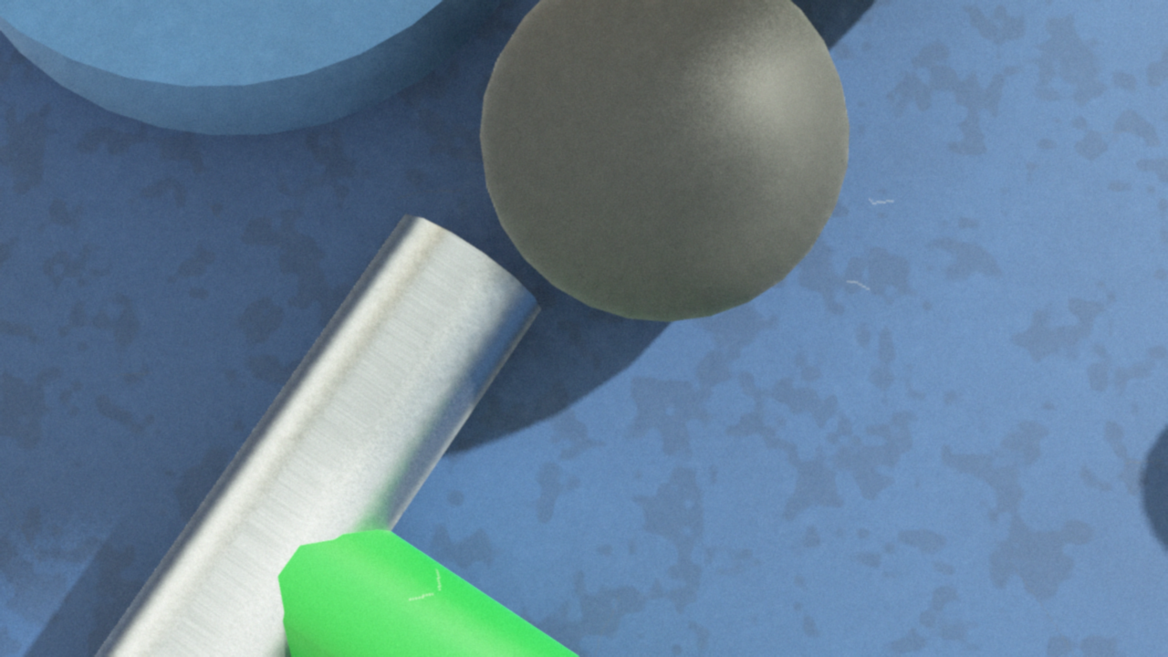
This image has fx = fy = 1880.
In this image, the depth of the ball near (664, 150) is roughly 26.2 centimetres.
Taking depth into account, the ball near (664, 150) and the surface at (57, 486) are 11.8 centimetres apart.
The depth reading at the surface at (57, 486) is 30.6 centimetres.
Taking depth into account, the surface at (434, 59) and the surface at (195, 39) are 4.2 centimetres apart.
